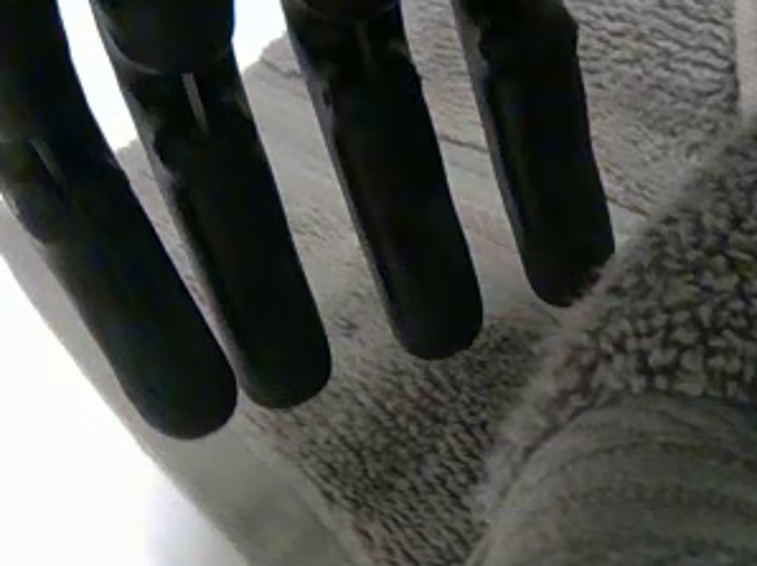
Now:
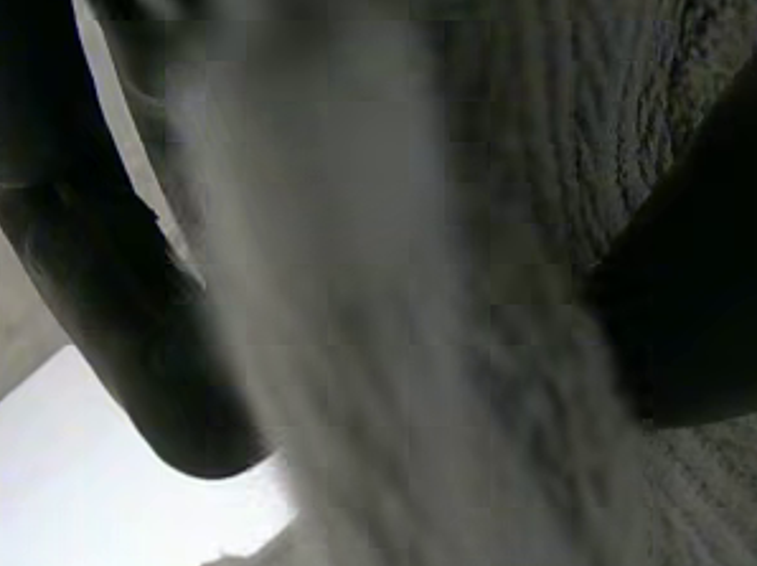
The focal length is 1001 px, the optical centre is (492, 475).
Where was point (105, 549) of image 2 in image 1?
out of view
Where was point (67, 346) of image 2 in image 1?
out of view
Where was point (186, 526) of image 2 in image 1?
out of view
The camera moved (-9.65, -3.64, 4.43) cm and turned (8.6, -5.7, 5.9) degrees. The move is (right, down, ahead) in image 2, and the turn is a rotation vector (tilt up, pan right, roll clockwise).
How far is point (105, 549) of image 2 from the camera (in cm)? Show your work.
Same point in image 1: out of view, so can't triangulate
Estimated depth ~ 40.7 cm
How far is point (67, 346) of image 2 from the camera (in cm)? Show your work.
Same point in image 1: out of view, so can't triangulate
Estimated depth ~ 60.8 cm
